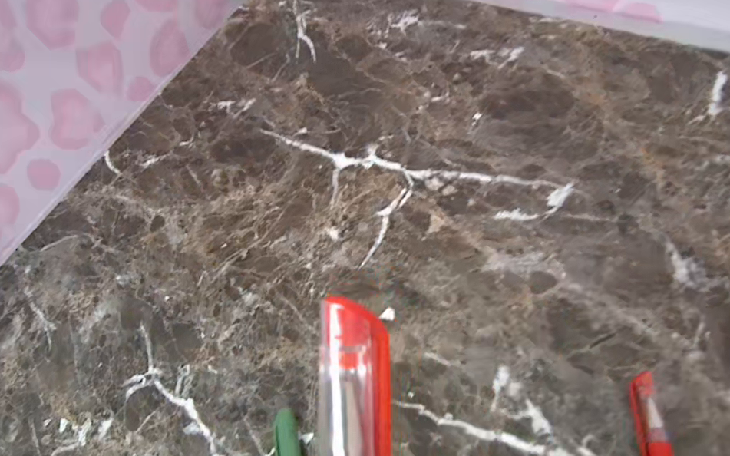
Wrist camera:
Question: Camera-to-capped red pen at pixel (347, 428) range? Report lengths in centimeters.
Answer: 9 cm

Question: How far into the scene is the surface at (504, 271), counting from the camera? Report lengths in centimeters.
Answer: 35 cm

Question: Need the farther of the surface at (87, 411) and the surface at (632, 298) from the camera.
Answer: the surface at (87, 411)

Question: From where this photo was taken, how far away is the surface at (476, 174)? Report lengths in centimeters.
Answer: 40 cm

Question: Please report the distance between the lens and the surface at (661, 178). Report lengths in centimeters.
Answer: 36 cm

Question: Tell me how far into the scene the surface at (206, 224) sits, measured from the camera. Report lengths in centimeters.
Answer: 45 cm

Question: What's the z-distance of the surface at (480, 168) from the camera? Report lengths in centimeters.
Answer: 40 cm

